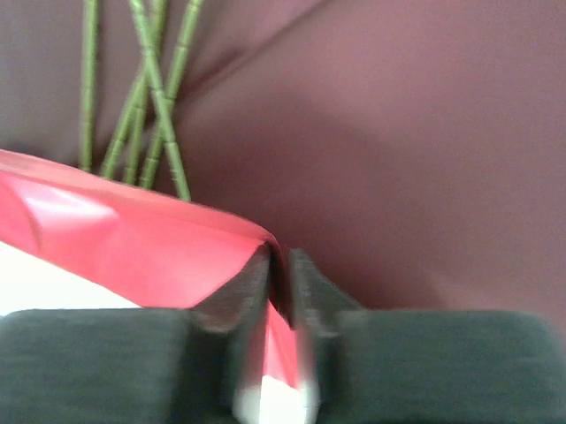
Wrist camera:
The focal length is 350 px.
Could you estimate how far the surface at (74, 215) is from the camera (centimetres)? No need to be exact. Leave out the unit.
21
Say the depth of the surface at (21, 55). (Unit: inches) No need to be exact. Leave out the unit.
10
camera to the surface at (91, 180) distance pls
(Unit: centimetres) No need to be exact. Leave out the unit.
20
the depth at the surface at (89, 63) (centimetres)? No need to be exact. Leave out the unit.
23
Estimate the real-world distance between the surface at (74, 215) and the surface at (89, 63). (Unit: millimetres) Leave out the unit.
105
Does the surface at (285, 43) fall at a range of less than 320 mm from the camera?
Yes
